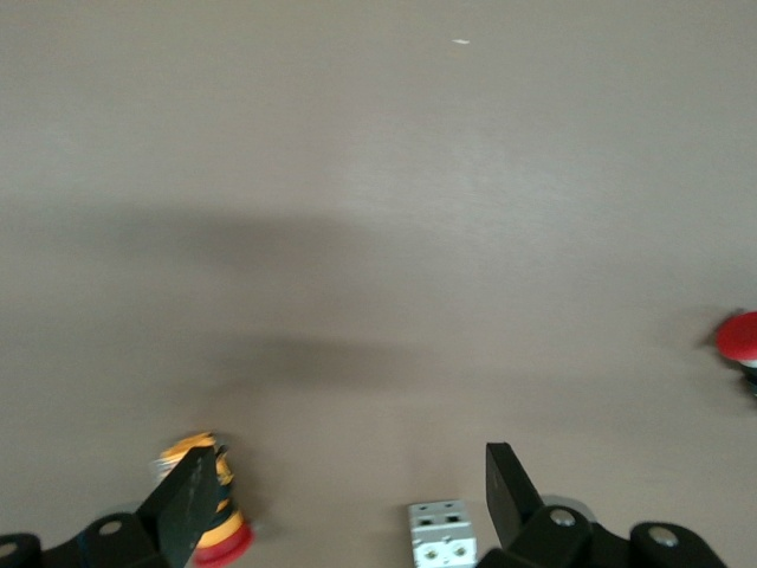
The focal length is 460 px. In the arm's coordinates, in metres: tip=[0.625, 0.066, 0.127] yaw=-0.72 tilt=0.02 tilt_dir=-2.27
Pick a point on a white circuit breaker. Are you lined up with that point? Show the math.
White circuit breaker: pixel (442, 535)
Spot straight below the gripper: (362, 350)
Offset right in the picture ≈ 0.048 m
Offset up in the picture ≈ -0.107 m
Picture right, in the arm's axes = (cos(yaw), sin(yaw)) = (cos(-0.72), sin(-0.72)) = (0.752, -0.659)
Picture up, in the arm's axes = (-sin(yaw), cos(yaw)) = (0.659, 0.752)
Move = offset right × picture right + offset up × picture up = 0.048 × (0.752, -0.659) + (-0.107) × (0.659, 0.752) = (-0.034, -0.112) m
New position = tip + move = (0.625, 0.066) + (-0.034, -0.112) = (0.591, -0.046) m
Distance to move = √((-0.034)² + (-0.112)²) = 0.117 m
Lined up (within 0.02 m)? 0.117 ≥ 0.02, so no
